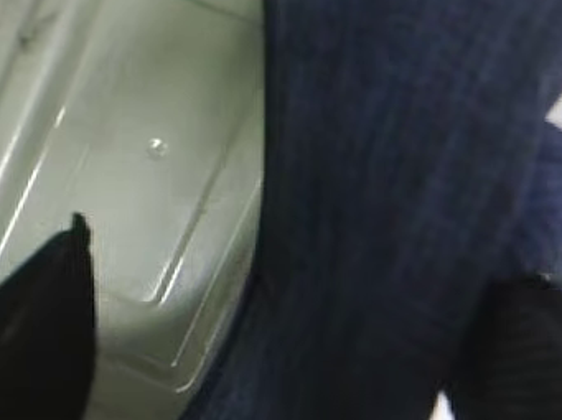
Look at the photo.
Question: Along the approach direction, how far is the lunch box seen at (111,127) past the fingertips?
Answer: About 63 mm.

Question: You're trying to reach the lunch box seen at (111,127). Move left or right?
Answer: left

